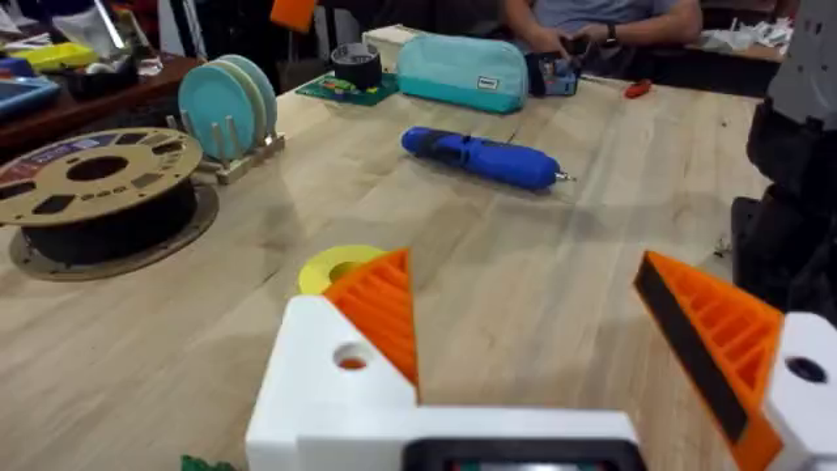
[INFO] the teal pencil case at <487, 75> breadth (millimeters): 101
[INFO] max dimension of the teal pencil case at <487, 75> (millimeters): 225
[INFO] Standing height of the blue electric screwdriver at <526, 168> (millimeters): 43
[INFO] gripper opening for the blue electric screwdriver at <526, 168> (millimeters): 42
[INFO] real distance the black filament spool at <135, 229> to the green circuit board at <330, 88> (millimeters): 453
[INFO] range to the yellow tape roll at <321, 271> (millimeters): 425
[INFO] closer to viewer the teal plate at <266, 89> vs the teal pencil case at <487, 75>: teal plate
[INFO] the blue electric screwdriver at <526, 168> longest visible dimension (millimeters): 218
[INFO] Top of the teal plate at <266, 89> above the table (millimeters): 120
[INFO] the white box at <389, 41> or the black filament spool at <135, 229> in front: black filament spool
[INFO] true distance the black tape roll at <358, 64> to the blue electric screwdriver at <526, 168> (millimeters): 401
